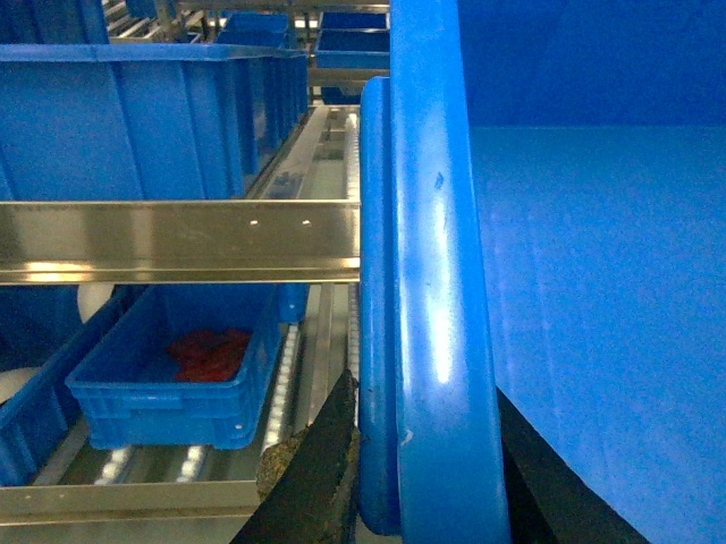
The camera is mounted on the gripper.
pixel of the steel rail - <182, 240>
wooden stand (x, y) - Not in this picture
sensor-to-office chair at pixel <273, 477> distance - Not in the image
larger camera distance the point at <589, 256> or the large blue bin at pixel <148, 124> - The large blue bin at pixel <148, 124>
